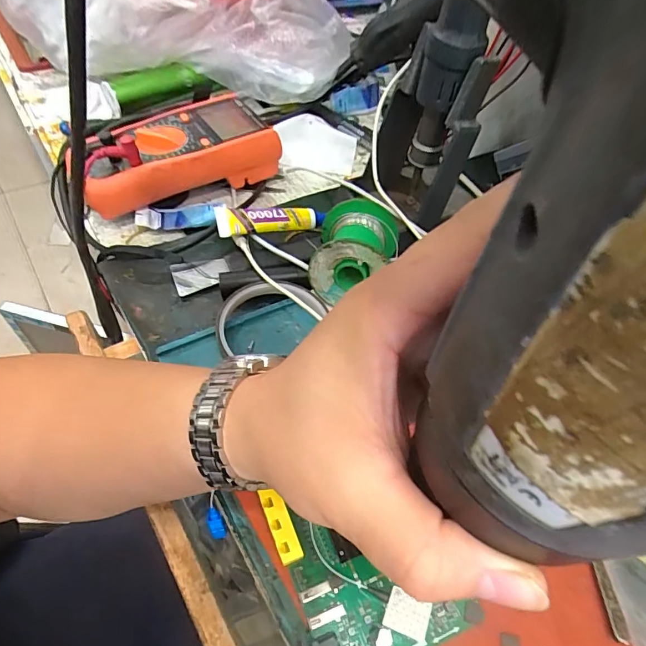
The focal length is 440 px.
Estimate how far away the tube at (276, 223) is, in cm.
37.7
